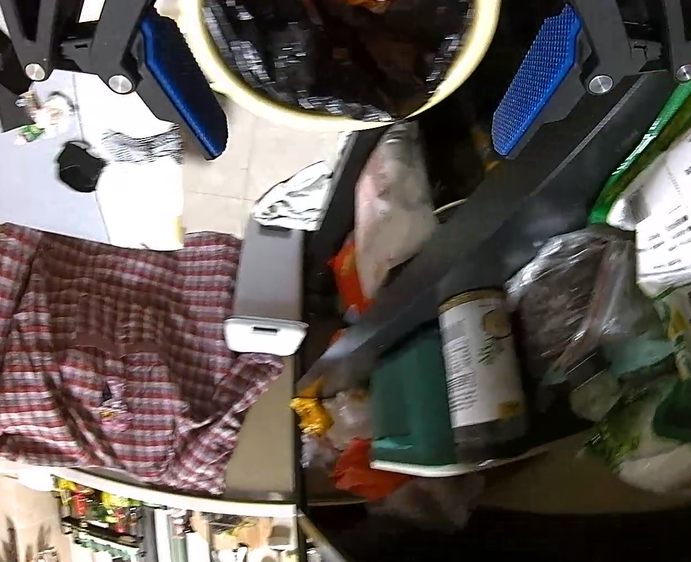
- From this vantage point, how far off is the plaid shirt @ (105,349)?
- 0.774 metres
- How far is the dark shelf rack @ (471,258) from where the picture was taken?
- 0.247 metres
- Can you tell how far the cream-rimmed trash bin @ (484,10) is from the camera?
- 0.214 metres
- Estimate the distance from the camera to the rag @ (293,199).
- 0.864 metres
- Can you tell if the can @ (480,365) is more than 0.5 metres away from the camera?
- No
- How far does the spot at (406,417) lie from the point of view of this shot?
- 0.361 metres
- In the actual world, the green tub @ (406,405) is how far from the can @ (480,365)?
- 0.128 metres
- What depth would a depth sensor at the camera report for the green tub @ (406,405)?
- 0.366 metres
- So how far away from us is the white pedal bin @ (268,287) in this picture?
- 0.853 metres
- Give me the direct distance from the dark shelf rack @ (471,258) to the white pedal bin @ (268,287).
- 0.670 metres
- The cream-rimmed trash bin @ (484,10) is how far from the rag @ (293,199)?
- 0.698 metres
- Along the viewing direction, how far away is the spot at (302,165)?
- 0.776 metres
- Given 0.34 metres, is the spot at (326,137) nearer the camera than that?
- No
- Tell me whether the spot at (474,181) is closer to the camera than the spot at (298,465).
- Yes
